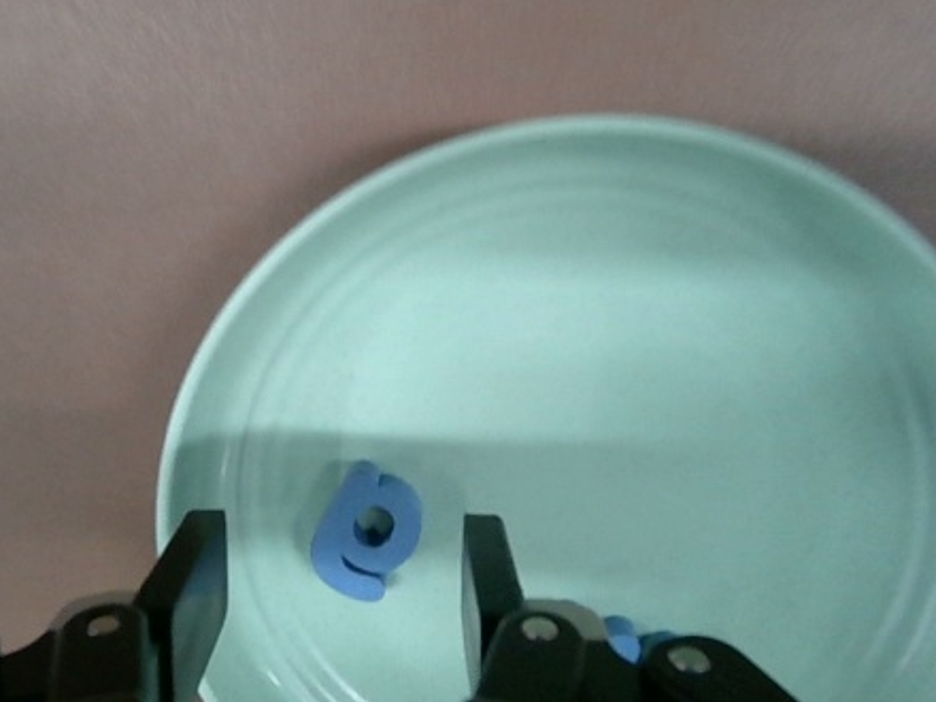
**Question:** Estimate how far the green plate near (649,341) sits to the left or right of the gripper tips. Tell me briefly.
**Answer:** Roughly 0.073 m to the right.

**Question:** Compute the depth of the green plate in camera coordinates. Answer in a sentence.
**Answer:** It's 0.202 m away.

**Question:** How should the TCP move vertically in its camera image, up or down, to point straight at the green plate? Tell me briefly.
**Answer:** Up.

